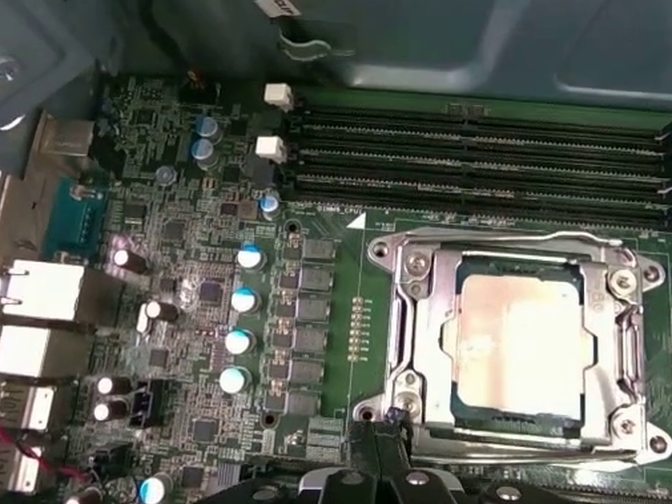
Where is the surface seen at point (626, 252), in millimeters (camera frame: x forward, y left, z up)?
(182, -101, 0)

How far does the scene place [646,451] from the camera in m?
0.168

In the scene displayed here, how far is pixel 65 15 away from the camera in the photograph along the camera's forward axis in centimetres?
13.9

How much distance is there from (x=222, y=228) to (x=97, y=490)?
9.7 centimetres

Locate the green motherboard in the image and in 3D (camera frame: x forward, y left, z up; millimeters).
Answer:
(320, 311), at (180, 5, -20)

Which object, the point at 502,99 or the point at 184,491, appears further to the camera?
the point at 502,99

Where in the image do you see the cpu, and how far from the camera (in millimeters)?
(516,342), 173 millimeters

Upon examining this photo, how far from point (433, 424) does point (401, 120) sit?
109 millimetres

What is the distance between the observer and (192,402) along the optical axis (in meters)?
0.181

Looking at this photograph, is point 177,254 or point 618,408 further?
point 177,254

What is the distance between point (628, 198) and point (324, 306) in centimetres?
11.6

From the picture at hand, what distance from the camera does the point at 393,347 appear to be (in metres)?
0.178

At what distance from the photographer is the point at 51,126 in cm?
17.6

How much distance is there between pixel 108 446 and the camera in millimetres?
173

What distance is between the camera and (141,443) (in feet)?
0.586

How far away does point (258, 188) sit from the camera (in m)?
0.196

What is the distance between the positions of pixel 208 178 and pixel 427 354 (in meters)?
0.102

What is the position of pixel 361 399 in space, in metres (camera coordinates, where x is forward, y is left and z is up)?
(0.179, -0.008, -0.050)
